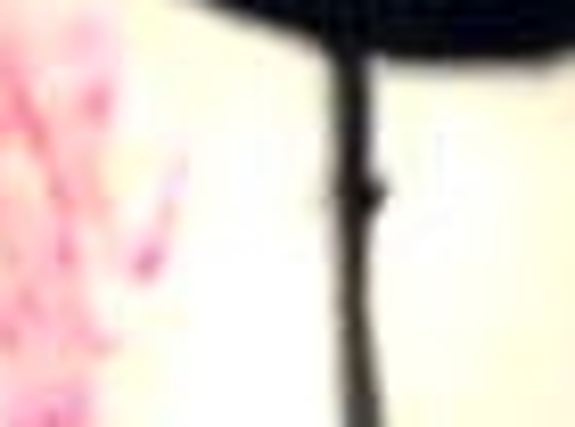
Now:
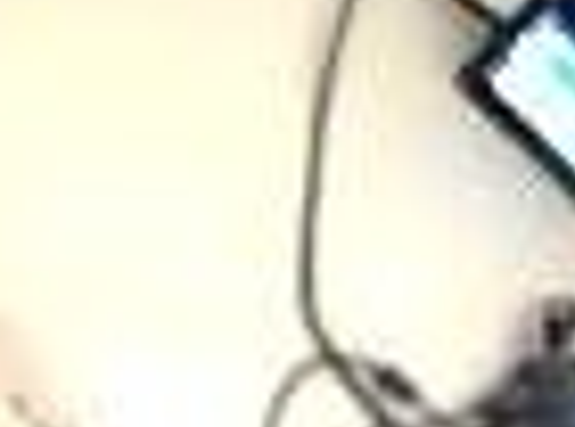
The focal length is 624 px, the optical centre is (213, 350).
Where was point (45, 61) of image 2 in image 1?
out of view
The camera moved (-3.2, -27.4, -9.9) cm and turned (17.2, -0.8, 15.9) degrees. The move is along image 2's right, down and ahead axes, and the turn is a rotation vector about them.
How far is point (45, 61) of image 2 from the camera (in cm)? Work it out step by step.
Same point in image 1: out of view, so can't triangulate
Estimated depth ≈ 30.2 cm
